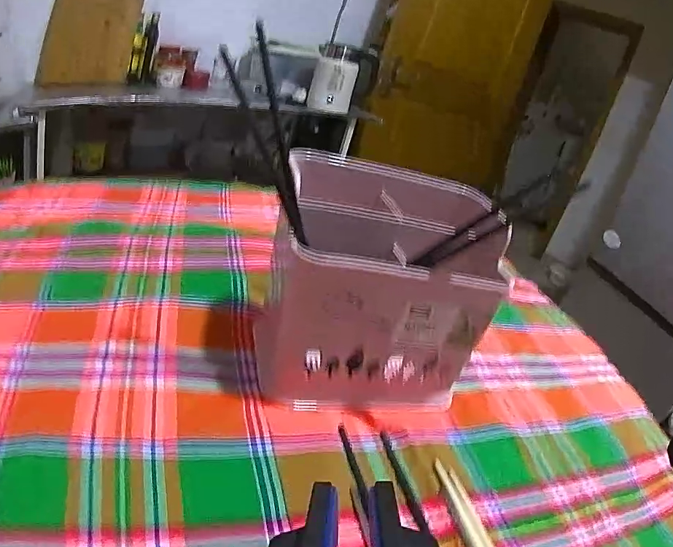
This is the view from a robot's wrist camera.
(1) How far away from the viewer does the worktop seen at (73, 379) sit, in metres? Digits only.
Solution: 0.25
(2) camera to the spot at pixel (619, 110) longer than camera to the pink divided utensil holder seen at (386, 322)?
Solution: Yes.
(3) From where the camera is, is the spot at pixel (579, 532) the more distant one compared to the spot at pixel (549, 155)?
Solution: No.
(4) Compare the spot at pixel (340, 133) with the spot at pixel (432, 263): which one is closer to the camera?
Solution: spot at pixel (432, 263)
(5) how far away is the spot at pixel (590, 156) from the camera in this shot
I need it in metres. Digits only.
Solution: 2.73
(6) how far is it the spot at pixel (579, 532) to the pink divided utensil holder seen at (386, 322)
I need it in metres. Digits only.
Solution: 0.20
(7) Depth to the spot at pixel (345, 29), please. I need it in metres. Digits only.
Solution: 1.75
(8) How far is the spot at pixel (345, 29) away from the worktop seen at (73, 379), in metres? Digits only.
Solution: 1.89
